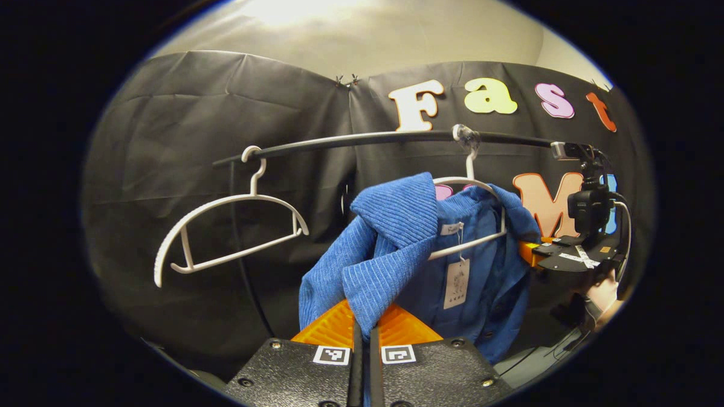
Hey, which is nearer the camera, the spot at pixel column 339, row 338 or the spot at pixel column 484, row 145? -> The spot at pixel column 339, row 338.
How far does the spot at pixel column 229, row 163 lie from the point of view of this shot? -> 28.7 cm.
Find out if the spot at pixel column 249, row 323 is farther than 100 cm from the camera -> No.
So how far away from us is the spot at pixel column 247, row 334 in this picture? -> 45.8 cm.
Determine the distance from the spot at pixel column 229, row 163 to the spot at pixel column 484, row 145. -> 77.1 cm.
